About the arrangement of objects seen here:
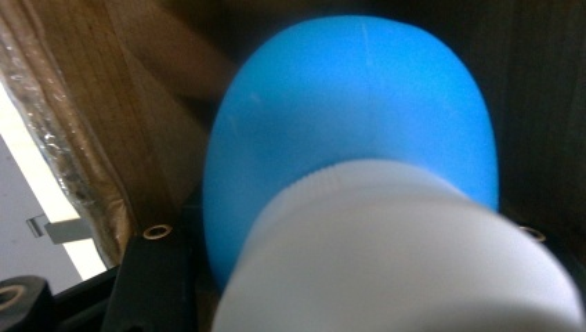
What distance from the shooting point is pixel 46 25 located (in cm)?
5.1

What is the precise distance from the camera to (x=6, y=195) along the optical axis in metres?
0.288

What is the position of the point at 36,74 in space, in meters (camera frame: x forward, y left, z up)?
(0.049, 0.042, 0.015)

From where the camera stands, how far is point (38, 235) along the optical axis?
0.987ft

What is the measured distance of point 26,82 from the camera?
48mm

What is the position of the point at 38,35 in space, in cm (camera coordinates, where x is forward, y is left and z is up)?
(4.9, 4.2, 2.2)

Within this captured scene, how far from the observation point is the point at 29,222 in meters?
0.297

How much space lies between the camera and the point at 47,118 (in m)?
0.051

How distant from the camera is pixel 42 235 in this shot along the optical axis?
300 millimetres

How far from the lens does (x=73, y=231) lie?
0.899 ft

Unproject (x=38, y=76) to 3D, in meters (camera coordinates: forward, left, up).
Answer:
(0.049, 0.042, 0.015)

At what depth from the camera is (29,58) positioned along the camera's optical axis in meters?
0.048
